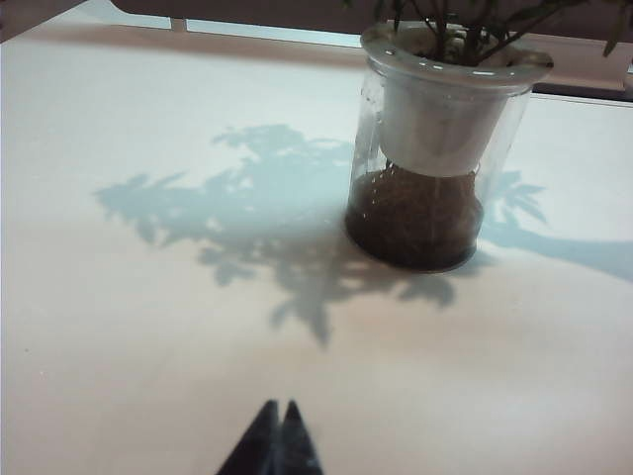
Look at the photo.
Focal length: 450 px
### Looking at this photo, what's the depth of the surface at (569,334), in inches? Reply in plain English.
The surface at (569,334) sits 11.1 in from the camera.

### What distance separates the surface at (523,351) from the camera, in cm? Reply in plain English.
The distance between the lens and the surface at (523,351) is 26.7 cm.

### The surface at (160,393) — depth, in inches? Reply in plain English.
The surface at (160,393) sits 9.0 in from the camera.

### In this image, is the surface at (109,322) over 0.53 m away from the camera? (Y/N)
N

